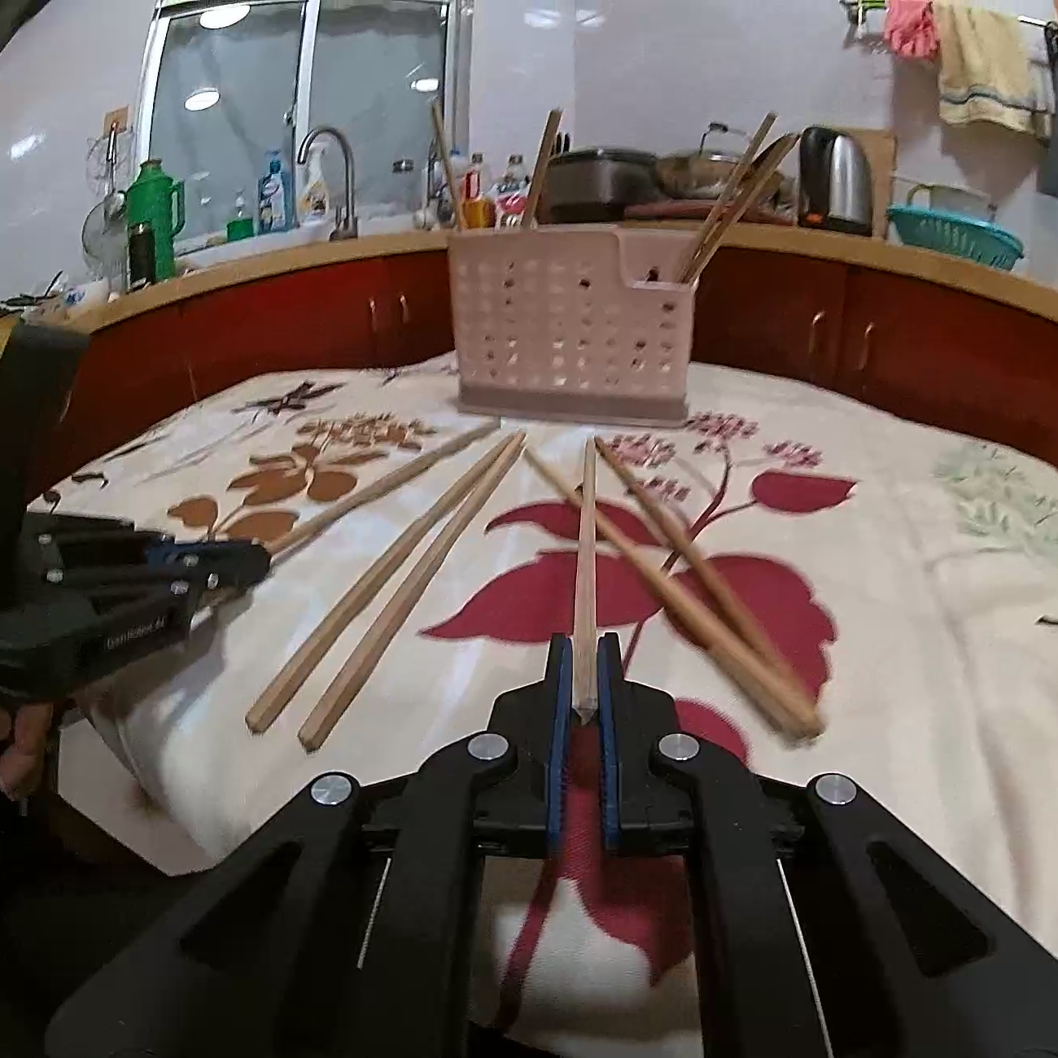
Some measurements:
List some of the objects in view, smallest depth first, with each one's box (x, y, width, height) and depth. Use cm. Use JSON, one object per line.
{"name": "pink plastic basket", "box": [448, 225, 246, 200], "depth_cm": 33.2}
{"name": "electric kettle", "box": [798, 126, 75, 110], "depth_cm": 63.3}
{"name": "metal cooking pot", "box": [656, 121, 127, 79], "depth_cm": 85.1}
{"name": "blue bottle", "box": [257, 151, 38, 83], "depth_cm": 97.2}
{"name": "metal cooking pot", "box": [540, 148, 123, 75], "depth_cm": 101.3}

